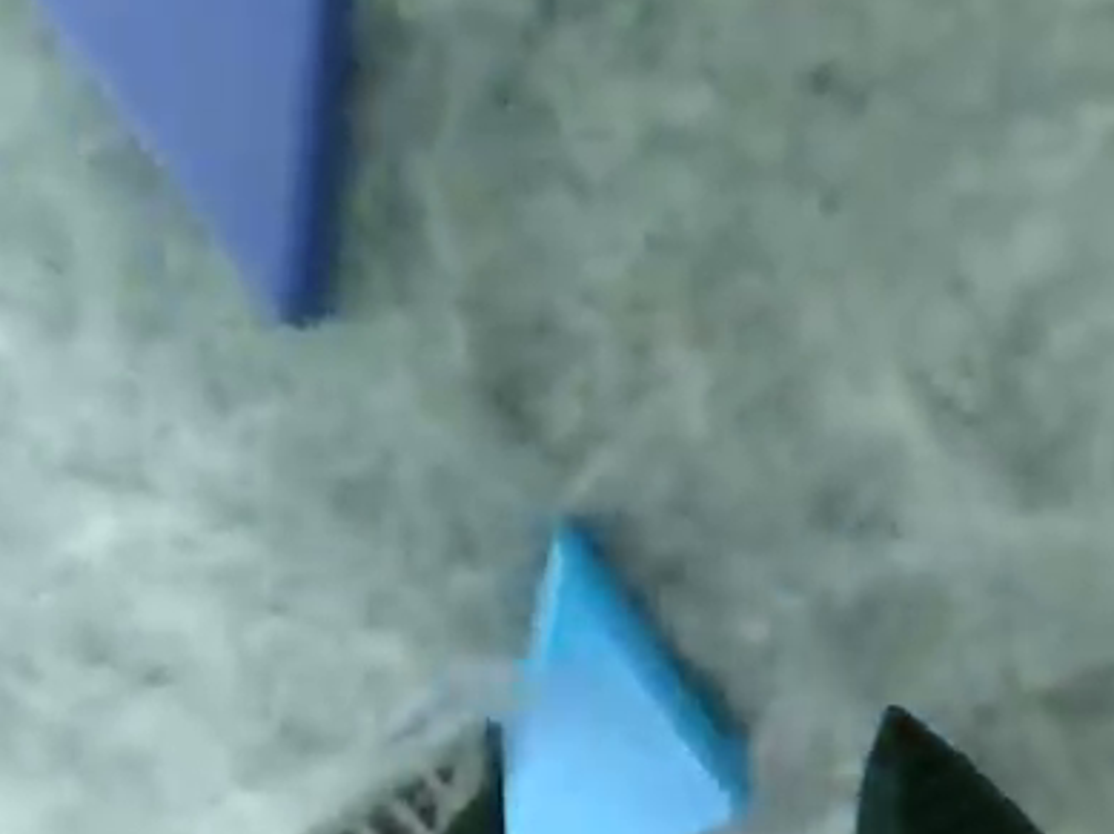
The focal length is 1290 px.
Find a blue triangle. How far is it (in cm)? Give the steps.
Position in the image: (622, 769)
Edge pixels: (508, 729), (728, 729)
Size in the image = 728 − 508 = 220 px
Actual size ≈ 2.2 cm
Distance from the camera = focal length × actual size / size in the image = 1290 × 2.2 / 220 = 12.9 cm
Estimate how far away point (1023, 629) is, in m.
0.13
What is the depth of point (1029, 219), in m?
0.11
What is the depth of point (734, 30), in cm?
10.8
